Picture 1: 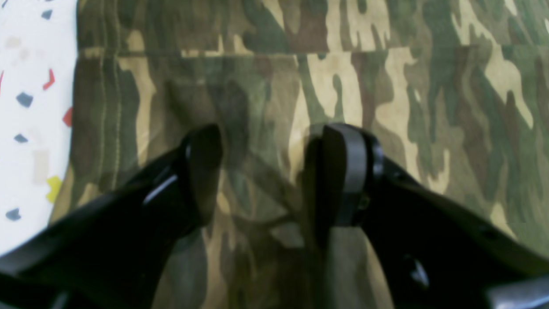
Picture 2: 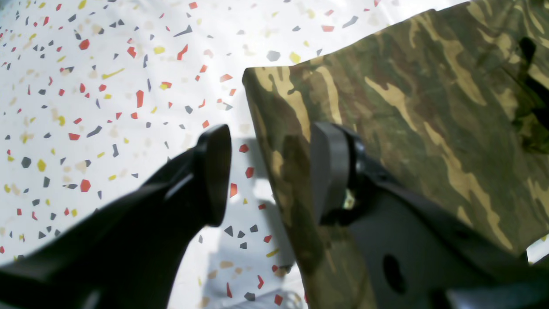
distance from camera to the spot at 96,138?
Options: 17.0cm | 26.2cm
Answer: 26.2cm
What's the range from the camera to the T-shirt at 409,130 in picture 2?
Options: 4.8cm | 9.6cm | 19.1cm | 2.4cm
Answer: 19.1cm
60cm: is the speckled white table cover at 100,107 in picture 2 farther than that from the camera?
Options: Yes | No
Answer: No
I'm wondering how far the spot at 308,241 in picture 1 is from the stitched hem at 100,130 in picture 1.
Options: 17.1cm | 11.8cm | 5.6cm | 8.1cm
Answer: 11.8cm
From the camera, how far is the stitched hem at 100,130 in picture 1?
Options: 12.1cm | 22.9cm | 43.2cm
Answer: 12.1cm
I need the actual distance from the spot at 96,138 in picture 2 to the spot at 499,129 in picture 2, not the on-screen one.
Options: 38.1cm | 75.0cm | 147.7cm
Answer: 38.1cm
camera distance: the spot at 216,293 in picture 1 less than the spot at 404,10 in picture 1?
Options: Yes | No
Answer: Yes
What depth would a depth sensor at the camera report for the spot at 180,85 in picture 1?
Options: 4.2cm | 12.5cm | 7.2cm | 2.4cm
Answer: 12.5cm
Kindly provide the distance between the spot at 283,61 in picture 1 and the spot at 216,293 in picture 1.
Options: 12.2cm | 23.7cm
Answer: 12.2cm
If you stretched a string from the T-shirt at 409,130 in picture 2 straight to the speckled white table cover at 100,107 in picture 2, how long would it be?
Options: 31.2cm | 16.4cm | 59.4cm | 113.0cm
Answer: 31.2cm
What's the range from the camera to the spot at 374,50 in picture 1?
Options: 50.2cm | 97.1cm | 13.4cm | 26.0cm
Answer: 13.4cm
